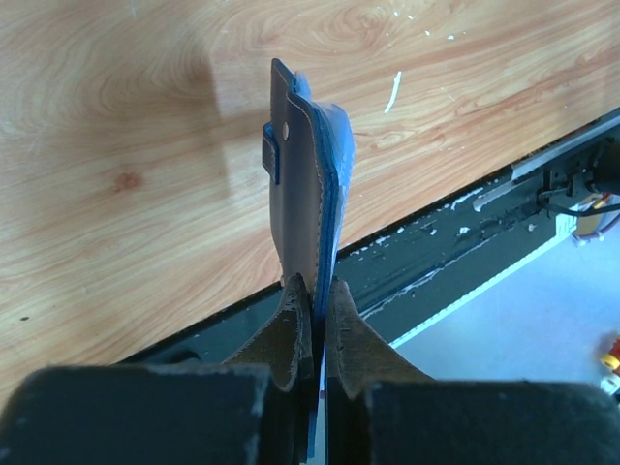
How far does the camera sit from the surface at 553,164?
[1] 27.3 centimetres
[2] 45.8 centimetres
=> 2
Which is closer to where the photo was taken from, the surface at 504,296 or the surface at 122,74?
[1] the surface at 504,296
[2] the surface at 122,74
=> 2
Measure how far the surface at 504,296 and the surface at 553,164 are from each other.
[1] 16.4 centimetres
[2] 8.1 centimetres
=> 1
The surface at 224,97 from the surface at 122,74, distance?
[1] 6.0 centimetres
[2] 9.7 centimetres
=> 1
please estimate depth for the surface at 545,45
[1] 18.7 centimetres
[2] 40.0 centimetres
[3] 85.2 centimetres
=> 2
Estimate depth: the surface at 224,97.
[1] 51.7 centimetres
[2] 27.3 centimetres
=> 2
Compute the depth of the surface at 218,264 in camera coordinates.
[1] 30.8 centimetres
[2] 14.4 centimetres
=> 1
